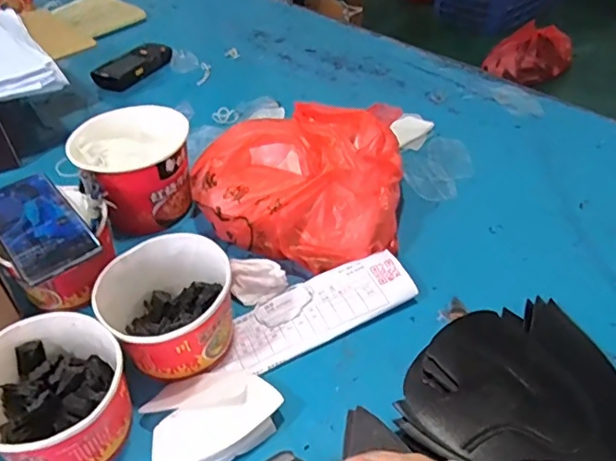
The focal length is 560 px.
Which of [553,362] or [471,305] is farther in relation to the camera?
[471,305]

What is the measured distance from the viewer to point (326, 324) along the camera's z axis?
1.730 feet

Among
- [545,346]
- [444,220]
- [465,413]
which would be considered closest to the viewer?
[465,413]

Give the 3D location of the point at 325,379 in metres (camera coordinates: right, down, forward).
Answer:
(0.016, 0.133, 0.496)

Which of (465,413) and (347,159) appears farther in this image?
(347,159)

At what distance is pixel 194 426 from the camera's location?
1.444 ft

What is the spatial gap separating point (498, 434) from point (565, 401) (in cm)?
7.4

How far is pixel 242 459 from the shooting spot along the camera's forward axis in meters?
0.446

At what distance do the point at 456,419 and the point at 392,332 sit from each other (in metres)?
0.104

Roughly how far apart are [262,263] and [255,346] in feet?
0.277

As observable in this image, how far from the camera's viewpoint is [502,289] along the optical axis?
555 millimetres

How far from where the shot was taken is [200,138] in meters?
0.808

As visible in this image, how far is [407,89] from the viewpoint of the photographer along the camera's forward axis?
87.9 centimetres

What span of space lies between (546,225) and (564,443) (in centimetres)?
27.2

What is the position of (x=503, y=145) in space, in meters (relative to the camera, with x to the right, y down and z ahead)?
(0.258, -0.113, 0.737)

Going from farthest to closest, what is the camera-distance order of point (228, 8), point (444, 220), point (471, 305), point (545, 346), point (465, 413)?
point (228, 8) → point (444, 220) → point (471, 305) → point (545, 346) → point (465, 413)

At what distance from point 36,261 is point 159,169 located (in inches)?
6.40

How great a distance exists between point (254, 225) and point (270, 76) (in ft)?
1.443

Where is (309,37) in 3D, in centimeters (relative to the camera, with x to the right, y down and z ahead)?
(0.3, -36.7, 105.6)

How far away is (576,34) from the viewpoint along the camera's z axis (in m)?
2.499

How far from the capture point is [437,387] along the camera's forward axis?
47.4cm

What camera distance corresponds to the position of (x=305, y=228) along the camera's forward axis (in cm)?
57.5

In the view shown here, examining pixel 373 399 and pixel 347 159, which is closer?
pixel 373 399
